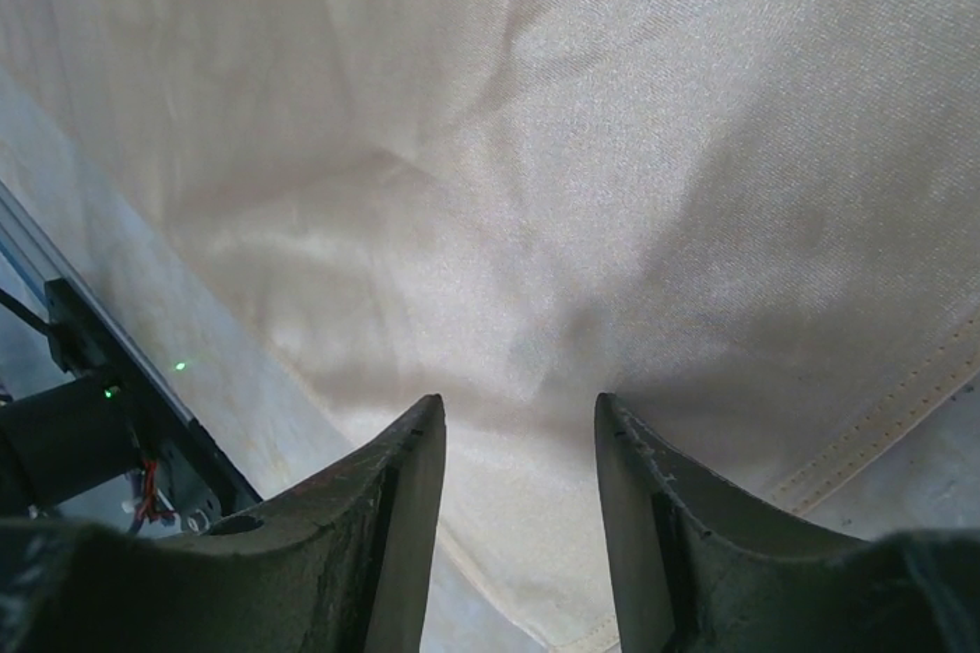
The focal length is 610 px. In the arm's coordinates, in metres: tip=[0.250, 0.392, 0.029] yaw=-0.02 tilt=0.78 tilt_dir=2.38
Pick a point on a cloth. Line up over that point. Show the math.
Cloth: at (727, 202)
Going straight down, the gripper lands at: (553, 383)
Error right in the picture: about 0.041 m
Error up in the picture: about 0.053 m
Picture right, in the arm's axes = (cos(yaw), sin(yaw)) = (cos(-0.02), sin(-0.02)) = (1.000, -0.020)
Picture up, in the arm's axes = (-sin(yaw), cos(yaw)) = (0.020, 1.000)
Move = error right * picture right + error up * picture up = 0.041 * (1.000, -0.020) + 0.053 * (0.020, 1.000) = (0.042, 0.052) m
New position = tip + move = (0.250, 0.392) + (0.042, 0.052) = (0.292, 0.444) m
Distance to move = sqrt(0.042^2 + 0.052^2) = 0.067 m
Lined up already (within 0.02 m)? 0.067 >= 0.02, so no
